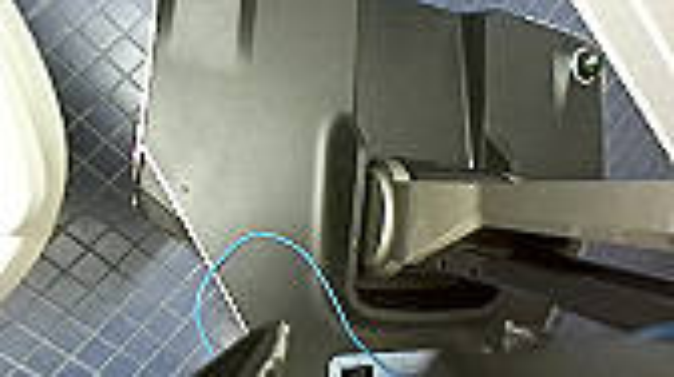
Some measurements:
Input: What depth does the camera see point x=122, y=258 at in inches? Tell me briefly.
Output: About 24 inches.
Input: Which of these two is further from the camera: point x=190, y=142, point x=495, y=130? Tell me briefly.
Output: It's point x=495, y=130.
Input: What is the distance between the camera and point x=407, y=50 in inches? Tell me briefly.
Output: It's roughly 19 inches from the lens.
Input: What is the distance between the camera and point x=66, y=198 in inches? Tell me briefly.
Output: Maybe 23 inches.
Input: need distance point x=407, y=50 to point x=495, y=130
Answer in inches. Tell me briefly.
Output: Approximately 6 inches.
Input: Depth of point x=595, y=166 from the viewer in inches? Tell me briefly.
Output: 21 inches, roughly.
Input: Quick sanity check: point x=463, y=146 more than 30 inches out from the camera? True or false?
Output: false
